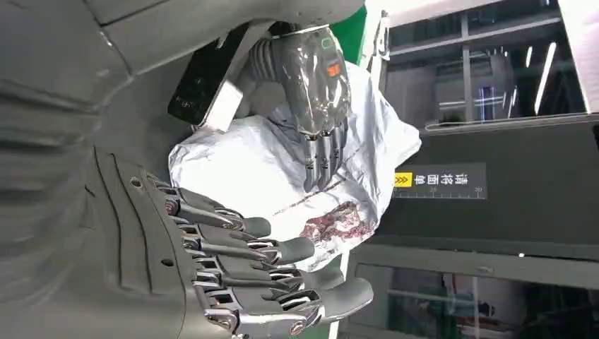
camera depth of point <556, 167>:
0.337m
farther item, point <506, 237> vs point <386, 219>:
Point <386, 219>
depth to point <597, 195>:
0.308m
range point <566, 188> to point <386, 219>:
0.191m
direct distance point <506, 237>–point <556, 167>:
0.101m
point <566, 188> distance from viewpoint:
0.322m
